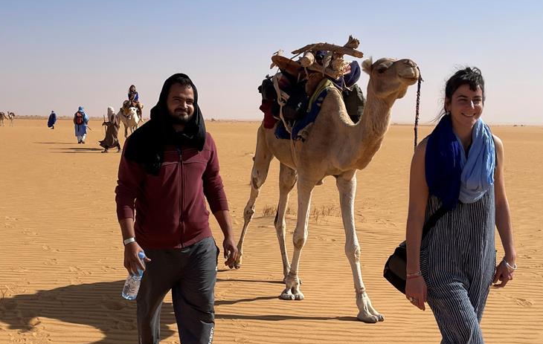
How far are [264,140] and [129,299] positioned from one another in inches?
118

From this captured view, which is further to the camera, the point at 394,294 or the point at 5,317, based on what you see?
the point at 394,294

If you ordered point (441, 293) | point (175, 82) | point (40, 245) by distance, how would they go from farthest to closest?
point (40, 245) → point (175, 82) → point (441, 293)

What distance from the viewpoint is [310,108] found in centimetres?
683

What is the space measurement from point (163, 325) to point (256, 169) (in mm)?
3210

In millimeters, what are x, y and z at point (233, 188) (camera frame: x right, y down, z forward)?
(-1158, 515, 17789)

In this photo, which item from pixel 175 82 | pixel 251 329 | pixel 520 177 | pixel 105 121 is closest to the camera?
pixel 175 82

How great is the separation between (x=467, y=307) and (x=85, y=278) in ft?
19.3

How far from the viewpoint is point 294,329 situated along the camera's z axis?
584 centimetres

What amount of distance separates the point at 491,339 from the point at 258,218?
23.3 ft

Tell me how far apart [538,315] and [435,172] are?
4.32 metres

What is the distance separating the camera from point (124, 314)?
6204 millimetres

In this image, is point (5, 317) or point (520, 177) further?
point (520, 177)

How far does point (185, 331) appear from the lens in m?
3.94

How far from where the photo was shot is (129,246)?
3.74 meters

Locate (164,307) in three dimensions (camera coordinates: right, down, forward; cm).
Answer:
(-121, 154, 652)

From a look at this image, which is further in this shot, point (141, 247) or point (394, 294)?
point (394, 294)

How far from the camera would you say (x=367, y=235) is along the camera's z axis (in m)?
10.8

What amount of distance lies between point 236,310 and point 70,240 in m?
4.93

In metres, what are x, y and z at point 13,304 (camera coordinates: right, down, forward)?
(-2.82, 1.46, 6.41)

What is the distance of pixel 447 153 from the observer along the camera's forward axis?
3097mm

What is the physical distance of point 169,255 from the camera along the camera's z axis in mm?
3834

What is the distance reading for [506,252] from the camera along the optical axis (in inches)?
133
